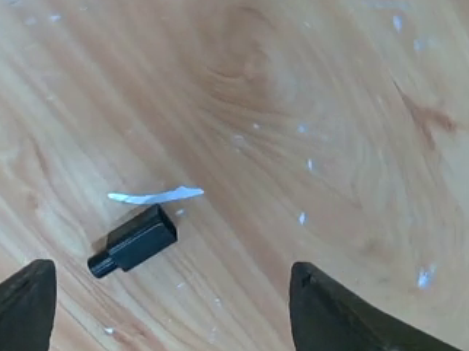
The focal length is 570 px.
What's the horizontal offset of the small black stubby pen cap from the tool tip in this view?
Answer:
0.3 centimetres to the left.
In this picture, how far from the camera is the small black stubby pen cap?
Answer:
Approx. 19.9 centimetres.
